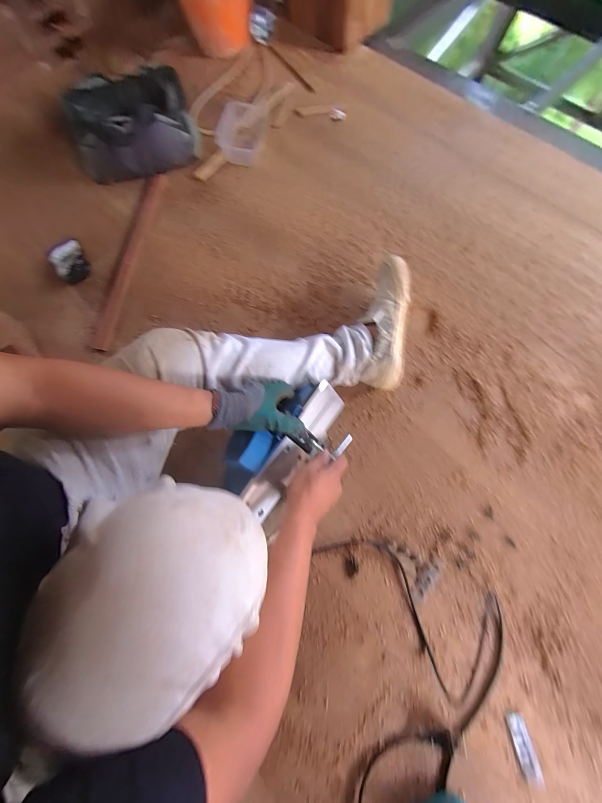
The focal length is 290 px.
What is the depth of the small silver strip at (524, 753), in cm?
46.3
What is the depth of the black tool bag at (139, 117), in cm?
81.1
